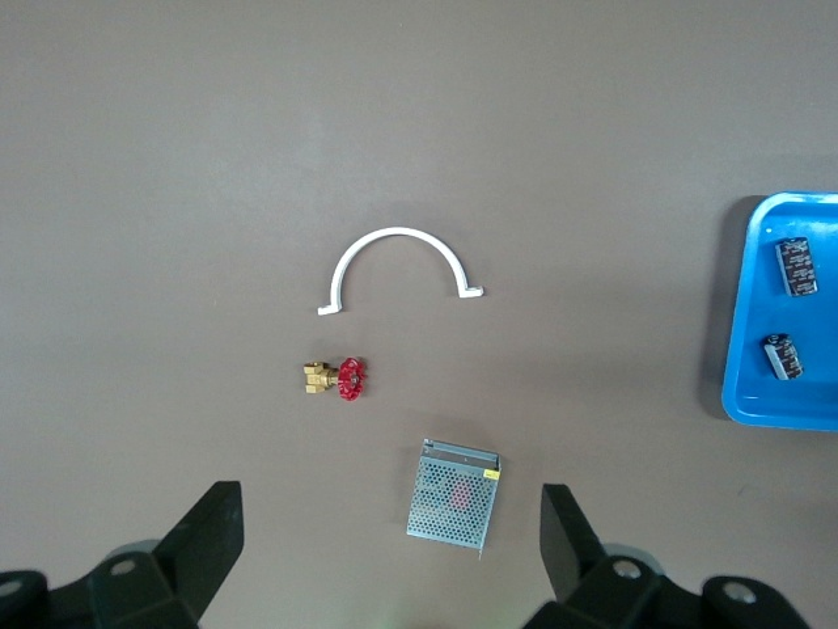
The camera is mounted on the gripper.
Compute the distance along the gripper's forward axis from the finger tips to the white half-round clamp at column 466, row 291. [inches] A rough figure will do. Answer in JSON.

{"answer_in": 17}

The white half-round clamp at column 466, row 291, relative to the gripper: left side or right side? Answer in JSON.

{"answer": "right"}

